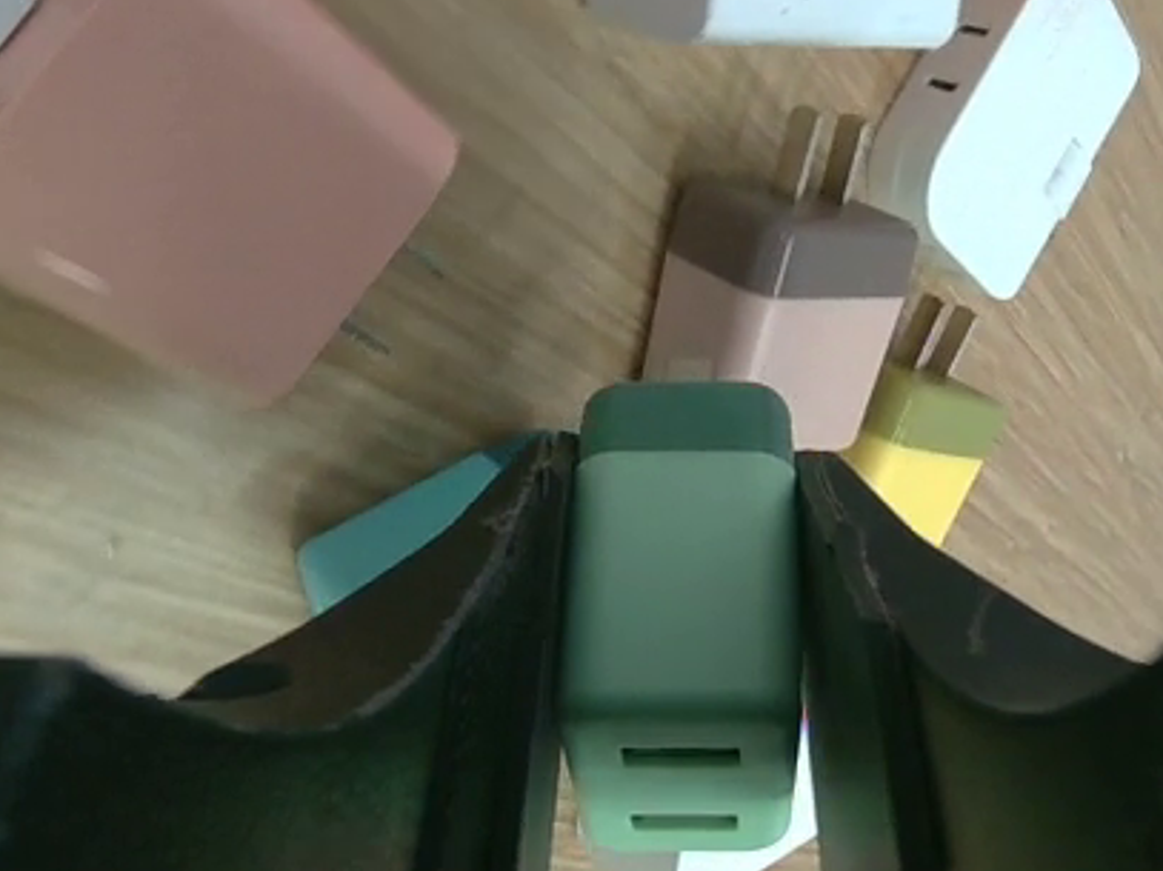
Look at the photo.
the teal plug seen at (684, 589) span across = 2.5 cm
